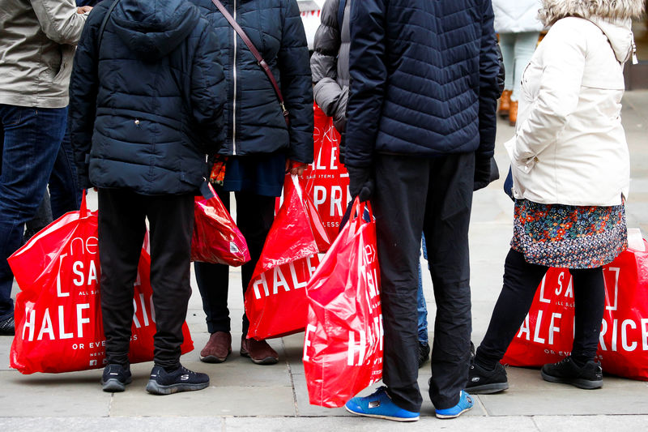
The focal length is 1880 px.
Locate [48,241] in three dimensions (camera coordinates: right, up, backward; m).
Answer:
(-1.15, -0.10, -7.81)

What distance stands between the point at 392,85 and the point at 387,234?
0.58m

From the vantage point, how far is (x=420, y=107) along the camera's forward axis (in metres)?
6.66

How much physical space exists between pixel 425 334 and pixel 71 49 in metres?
2.33

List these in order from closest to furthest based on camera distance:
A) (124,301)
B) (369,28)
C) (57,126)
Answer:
1. (369,28)
2. (124,301)
3. (57,126)

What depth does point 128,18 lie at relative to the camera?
23.3ft

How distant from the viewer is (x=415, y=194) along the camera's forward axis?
6855 mm

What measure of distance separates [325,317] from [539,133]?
1.18m

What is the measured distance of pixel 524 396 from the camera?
7871 mm

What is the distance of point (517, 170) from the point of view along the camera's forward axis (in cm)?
772

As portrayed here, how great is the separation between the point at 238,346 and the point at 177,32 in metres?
2.50

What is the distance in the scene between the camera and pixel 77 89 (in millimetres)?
7441

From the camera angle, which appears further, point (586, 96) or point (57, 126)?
point (57, 126)

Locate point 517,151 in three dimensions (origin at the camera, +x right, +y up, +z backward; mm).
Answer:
(776, 257, -7547)

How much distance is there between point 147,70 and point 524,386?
2.23 metres

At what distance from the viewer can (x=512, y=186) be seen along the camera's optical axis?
26.9 ft

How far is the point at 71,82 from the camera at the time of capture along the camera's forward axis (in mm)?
7480

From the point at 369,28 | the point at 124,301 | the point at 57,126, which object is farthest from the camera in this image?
the point at 57,126

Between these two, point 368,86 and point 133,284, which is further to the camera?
point 133,284

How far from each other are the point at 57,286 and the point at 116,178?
735 mm

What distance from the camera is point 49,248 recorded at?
780 cm

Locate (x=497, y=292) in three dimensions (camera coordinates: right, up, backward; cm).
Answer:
(102, -45, -1105)

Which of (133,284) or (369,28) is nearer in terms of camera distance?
(369,28)
